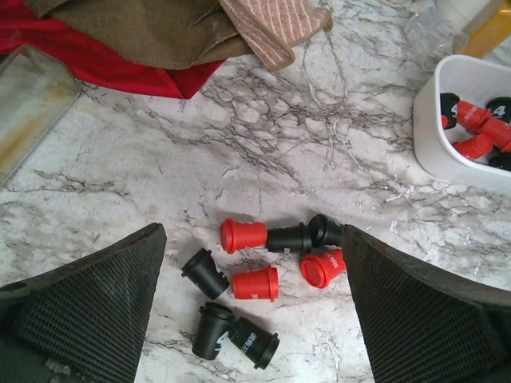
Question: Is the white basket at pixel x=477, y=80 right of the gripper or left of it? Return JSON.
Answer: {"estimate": "right"}

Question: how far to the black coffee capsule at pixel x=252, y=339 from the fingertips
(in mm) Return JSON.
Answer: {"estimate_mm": 173}

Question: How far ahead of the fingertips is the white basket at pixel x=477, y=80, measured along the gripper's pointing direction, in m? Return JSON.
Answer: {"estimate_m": 0.306}

